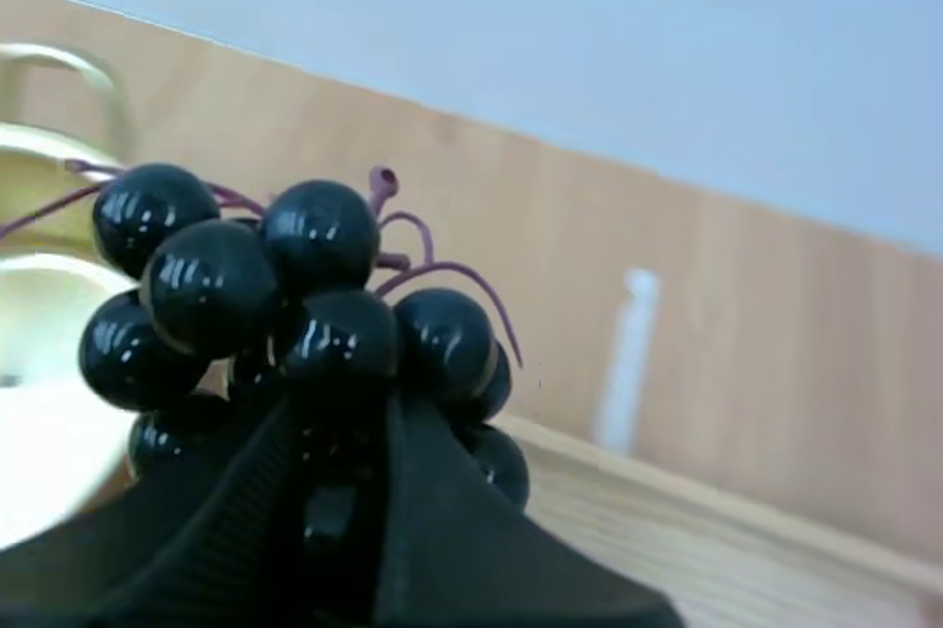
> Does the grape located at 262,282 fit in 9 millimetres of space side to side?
No
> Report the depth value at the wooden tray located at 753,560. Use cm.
Roughly 25.3 centimetres
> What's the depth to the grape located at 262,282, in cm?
Roughly 11.1 centimetres
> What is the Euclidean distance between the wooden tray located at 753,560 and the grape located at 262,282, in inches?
Roughly 9.0 inches
